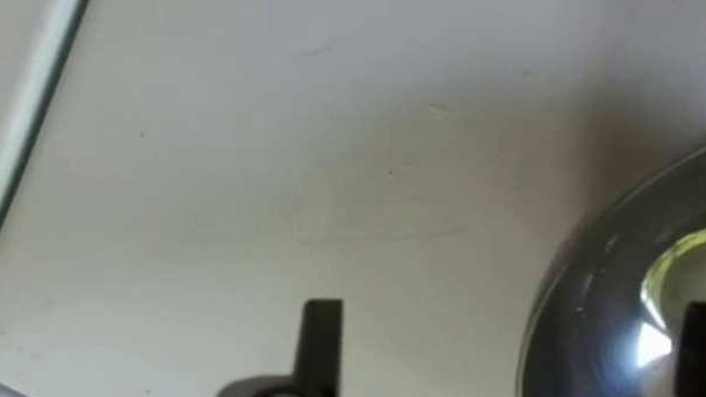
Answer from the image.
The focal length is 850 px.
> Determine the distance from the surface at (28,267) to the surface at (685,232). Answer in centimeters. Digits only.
18.4
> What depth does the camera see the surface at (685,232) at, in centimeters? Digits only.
20.4
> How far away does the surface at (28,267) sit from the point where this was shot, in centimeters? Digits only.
25.5
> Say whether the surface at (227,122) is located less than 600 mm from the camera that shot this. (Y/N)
Y.
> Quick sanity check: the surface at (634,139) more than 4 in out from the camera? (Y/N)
Y.
